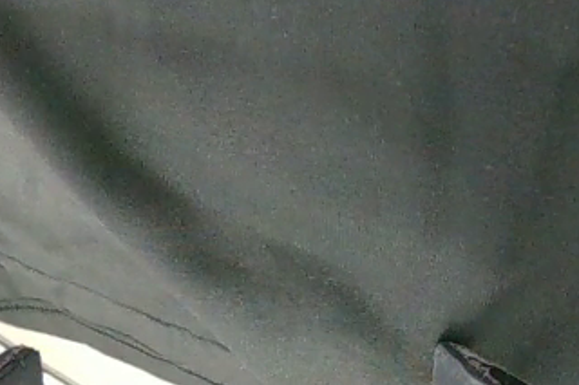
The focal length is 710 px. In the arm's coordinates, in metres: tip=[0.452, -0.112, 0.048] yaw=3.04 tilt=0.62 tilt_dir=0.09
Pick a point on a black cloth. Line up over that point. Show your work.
Black cloth: at (246, 125)
Where the gripper would land: (272, 311)
Gap right in the picture ≈ -0.012 m
Gap up in the picture ≈ 0.045 m
Picture right, in the arm's axes = (cos(yaw), sin(yaw)) = (cos(3.04), sin(3.04)) = (-0.995, 0.101)
Picture up, in the arm's axes = (-sin(yaw), cos(yaw)) = (-0.101, -0.995)
Move = gap right × picture right + gap up × picture up = -0.012 × (-0.995, 0.101) + 0.045 × (-0.101, -0.995) = (0.007, -0.046) m
New position = tip + move = (0.452, -0.112) + (0.007, -0.046) = (0.459, -0.158) m
Length of the move = √(0.007² + (-0.046)²) = 0.047 m
Lined up already (within 0.02 m)? 0.047 ≥ 0.02, so no
